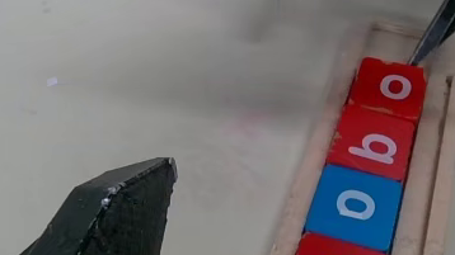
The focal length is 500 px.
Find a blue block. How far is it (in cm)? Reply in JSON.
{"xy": [356, 206], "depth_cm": 17.3}
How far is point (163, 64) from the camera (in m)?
0.216
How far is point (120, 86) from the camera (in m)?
0.206
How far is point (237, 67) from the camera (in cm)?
21.7
